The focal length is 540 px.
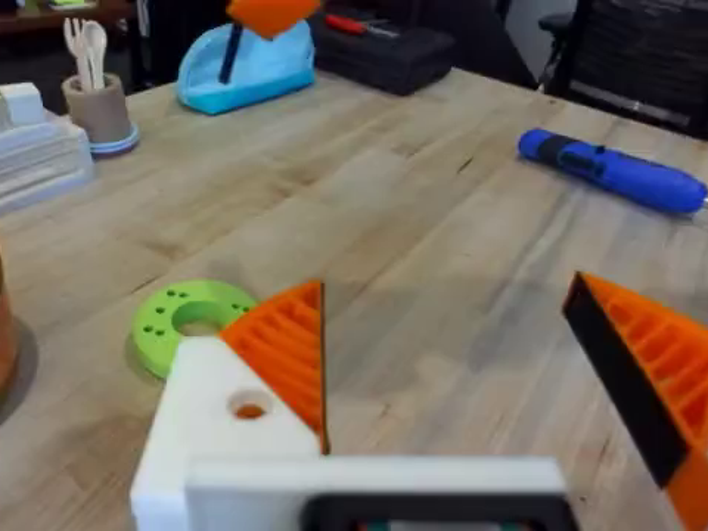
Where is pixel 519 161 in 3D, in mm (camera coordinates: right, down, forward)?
(204, -129, 683)

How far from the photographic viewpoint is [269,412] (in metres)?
0.130

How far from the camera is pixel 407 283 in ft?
1.508

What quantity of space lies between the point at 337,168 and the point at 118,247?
26.1 cm

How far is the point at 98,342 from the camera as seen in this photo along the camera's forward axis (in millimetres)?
360

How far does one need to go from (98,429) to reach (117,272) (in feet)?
0.494

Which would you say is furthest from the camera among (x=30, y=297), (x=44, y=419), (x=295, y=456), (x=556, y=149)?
(x=556, y=149)

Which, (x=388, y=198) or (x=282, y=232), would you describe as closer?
(x=282, y=232)

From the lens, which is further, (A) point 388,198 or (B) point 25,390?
(A) point 388,198

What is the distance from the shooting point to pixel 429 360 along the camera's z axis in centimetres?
39.3

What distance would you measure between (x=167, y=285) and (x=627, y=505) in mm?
344

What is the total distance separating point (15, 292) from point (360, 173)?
36.3cm

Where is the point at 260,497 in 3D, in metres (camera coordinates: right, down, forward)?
(-0.018, 0.044, 0.101)

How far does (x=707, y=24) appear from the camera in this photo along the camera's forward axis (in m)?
1.469

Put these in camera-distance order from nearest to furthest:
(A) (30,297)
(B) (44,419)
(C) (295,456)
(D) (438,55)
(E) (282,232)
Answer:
1. (C) (295,456)
2. (B) (44,419)
3. (A) (30,297)
4. (E) (282,232)
5. (D) (438,55)

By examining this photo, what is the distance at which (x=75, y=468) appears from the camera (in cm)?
28.8

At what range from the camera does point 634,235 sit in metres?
0.575

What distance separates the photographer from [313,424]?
0.131 metres

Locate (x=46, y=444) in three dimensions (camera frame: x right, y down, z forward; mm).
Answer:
(-177, 103, 296)

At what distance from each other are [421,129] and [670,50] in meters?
1.200

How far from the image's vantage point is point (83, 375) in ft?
1.107

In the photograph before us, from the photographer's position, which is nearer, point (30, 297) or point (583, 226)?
point (30, 297)

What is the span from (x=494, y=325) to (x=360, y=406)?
142 millimetres
